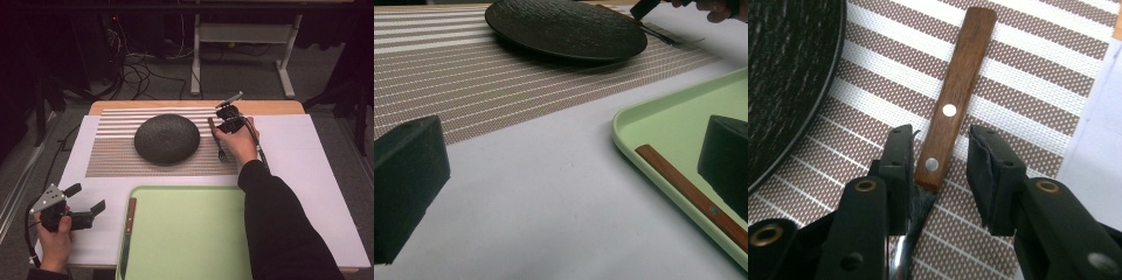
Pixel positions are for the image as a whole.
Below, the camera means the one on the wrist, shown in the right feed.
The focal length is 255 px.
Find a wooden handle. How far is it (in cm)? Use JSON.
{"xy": [960, 82], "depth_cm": 12.6}
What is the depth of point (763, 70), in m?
0.13
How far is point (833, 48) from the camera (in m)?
0.12
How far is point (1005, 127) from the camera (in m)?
0.13
